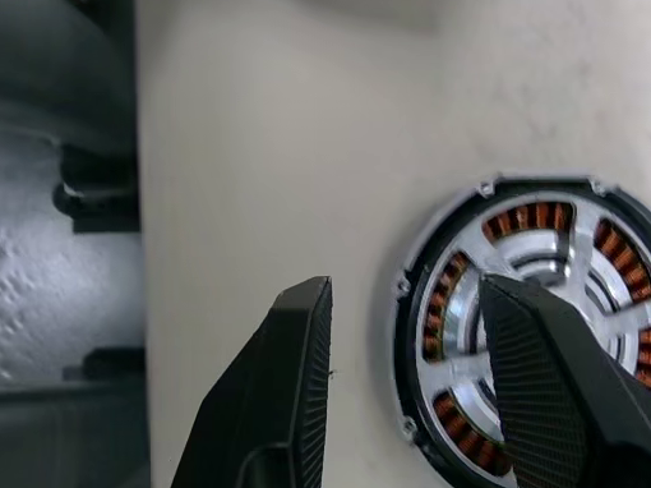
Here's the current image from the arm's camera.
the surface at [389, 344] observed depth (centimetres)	15
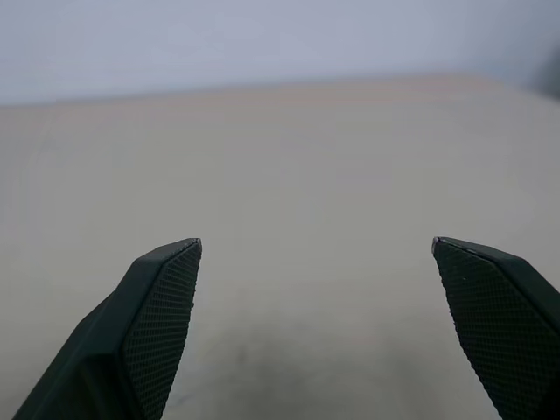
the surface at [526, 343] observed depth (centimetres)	7
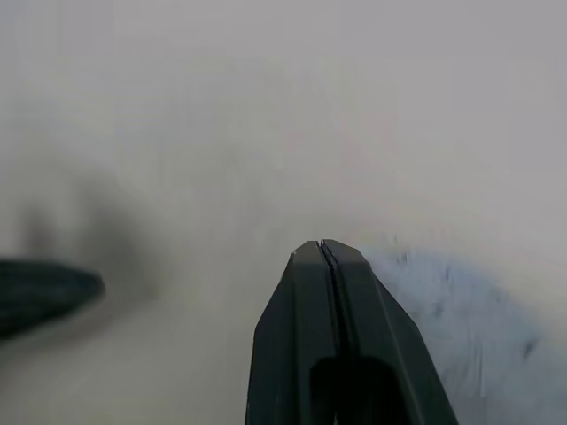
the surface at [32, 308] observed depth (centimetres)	13
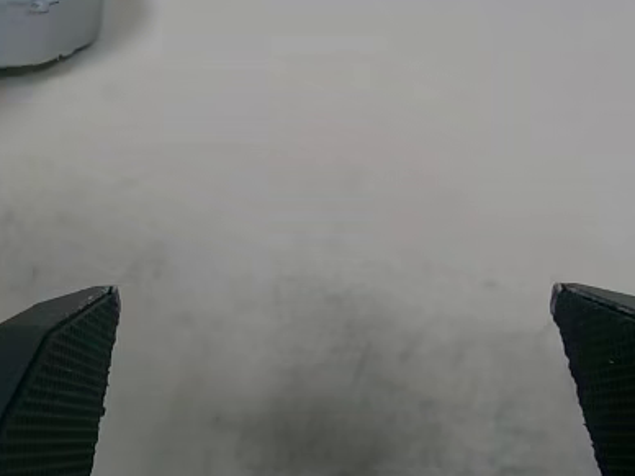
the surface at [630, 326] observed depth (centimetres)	8
